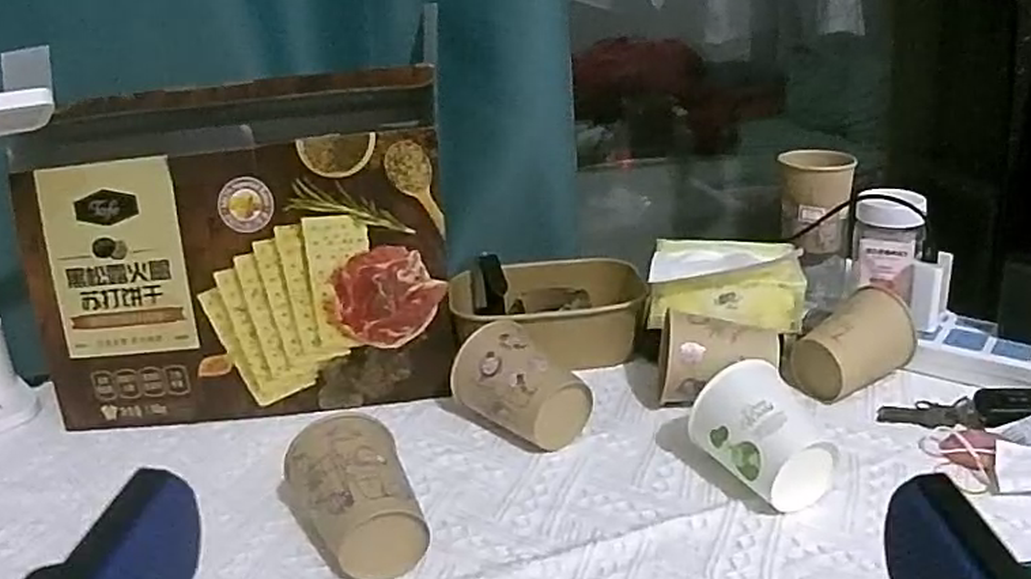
Is this statement false or true: the white cup at (761, 435) is not to the right of the printed brown cup at (357, 496)?
(A) false
(B) true
Answer: A
Would cropping away the right half of this picture keep the white cup at (761, 435) in view?
(A) no
(B) yes
Answer: A
